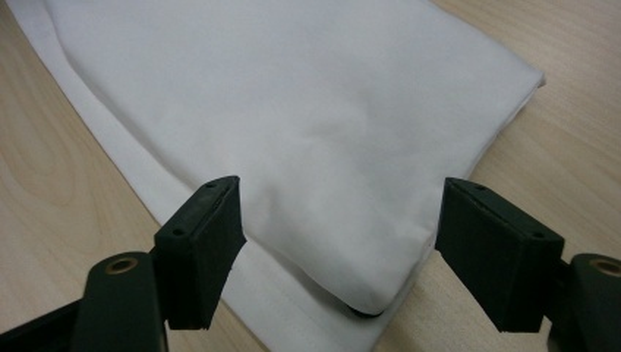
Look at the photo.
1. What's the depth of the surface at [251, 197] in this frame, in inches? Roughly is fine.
6 in.
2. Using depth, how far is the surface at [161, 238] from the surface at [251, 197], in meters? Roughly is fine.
0.08 m.
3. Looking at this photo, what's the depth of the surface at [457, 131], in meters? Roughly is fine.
0.16 m.
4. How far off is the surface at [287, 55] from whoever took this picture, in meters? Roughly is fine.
0.19 m.
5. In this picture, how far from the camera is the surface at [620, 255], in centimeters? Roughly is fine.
13 cm.
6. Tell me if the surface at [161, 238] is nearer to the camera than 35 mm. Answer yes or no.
No.
